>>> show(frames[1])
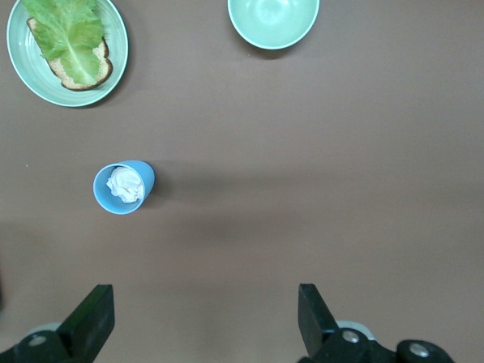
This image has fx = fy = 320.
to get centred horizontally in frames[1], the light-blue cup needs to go right.
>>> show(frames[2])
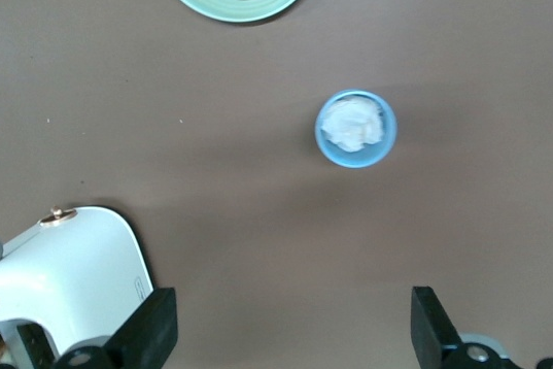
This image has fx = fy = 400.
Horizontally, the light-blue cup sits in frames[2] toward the right.
